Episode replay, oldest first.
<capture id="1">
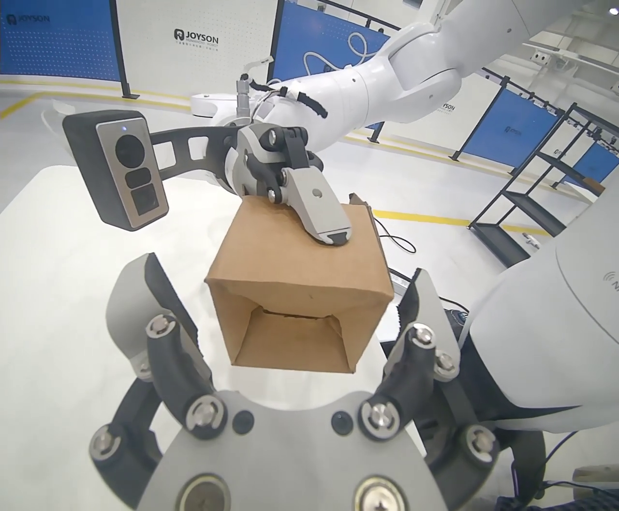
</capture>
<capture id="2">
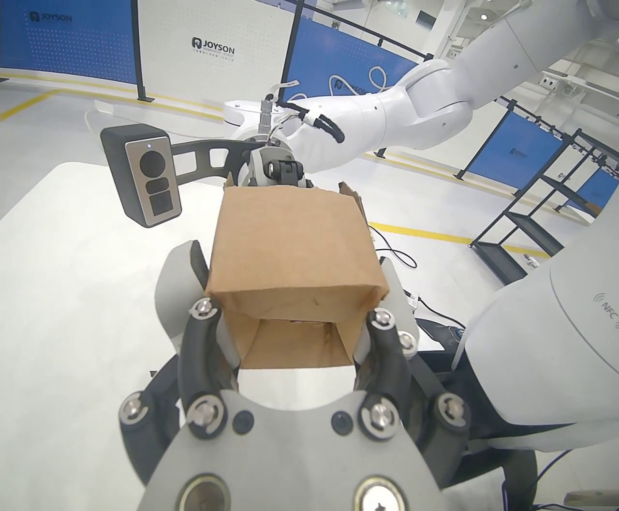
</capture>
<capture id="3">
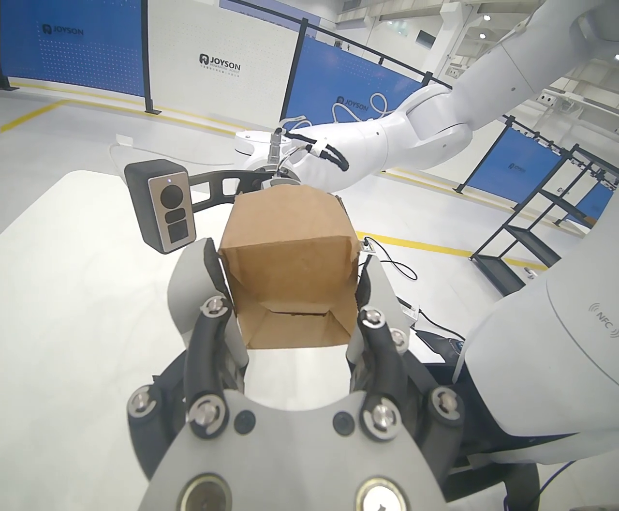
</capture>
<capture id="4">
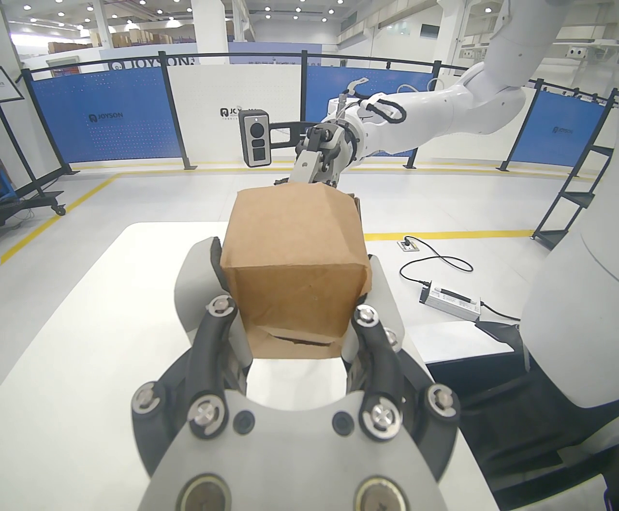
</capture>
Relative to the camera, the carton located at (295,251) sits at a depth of 10.2 cm.
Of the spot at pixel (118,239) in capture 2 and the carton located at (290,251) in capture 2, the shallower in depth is the carton located at (290,251) in capture 2.
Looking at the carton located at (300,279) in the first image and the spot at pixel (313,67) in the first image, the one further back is the spot at pixel (313,67) in the first image.
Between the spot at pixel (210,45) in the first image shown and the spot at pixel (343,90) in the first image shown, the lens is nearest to the spot at pixel (343,90) in the first image shown.
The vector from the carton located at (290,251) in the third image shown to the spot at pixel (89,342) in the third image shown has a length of 31.0 cm.
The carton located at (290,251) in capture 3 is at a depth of 10.7 cm.
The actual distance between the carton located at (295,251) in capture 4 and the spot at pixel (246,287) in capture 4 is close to 2.6 cm.
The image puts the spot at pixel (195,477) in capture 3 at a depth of 4.7 cm.
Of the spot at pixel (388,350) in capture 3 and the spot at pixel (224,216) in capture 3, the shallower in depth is the spot at pixel (388,350) in capture 3.
